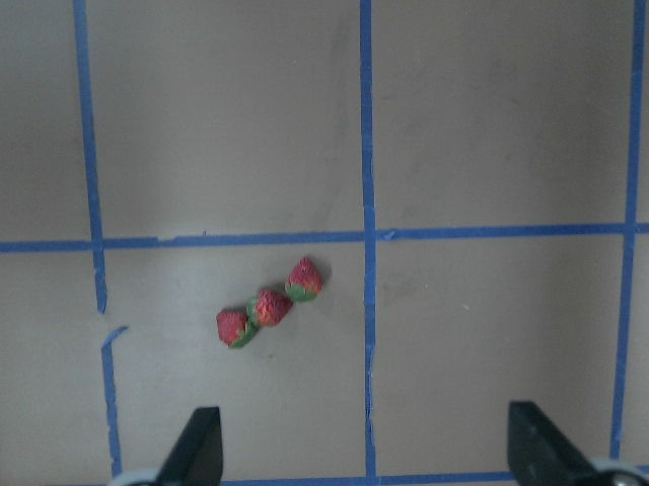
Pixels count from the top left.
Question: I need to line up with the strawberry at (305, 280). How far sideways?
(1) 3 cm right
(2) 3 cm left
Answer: (2) 3 cm left

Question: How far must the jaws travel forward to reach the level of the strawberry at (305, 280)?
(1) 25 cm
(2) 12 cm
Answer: (1) 25 cm

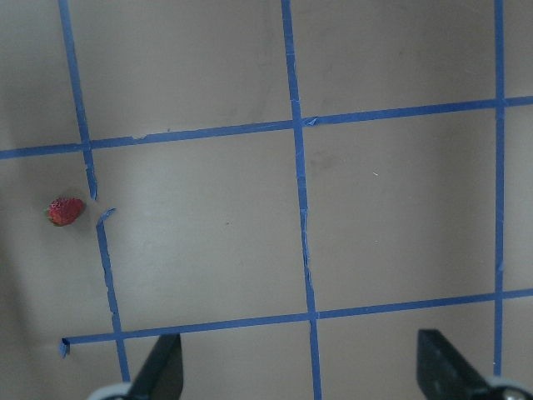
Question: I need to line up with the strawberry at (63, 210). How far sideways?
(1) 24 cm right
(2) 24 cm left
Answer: (2) 24 cm left

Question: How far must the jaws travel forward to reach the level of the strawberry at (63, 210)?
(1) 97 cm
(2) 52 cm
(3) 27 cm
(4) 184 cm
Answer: (3) 27 cm

